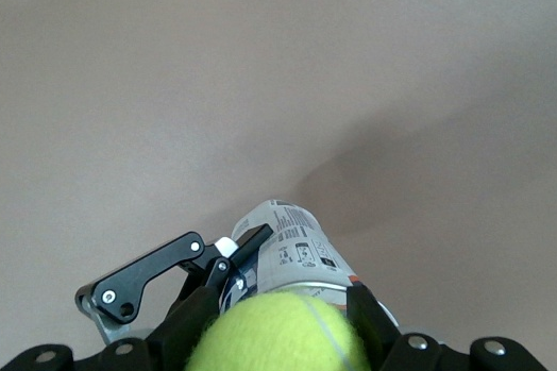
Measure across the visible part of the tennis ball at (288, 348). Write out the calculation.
Actual span ≈ 4.6 cm
Edge pixels: (196, 348), (363, 348)
Span in pixels = 363 - 196 = 167 px
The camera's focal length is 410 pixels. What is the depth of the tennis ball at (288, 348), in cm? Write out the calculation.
Depth = focal length × actual span / span in pixels = 410 × 4.6 / 167 = 11.3 cm
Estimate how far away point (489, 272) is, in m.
0.37
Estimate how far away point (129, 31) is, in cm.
38.0
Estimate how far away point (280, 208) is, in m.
0.27
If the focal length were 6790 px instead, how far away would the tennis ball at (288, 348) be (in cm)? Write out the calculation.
Depth = focal length × actual span / span in pixels = 6790 × 4.6 / 167 = 187.0 cm
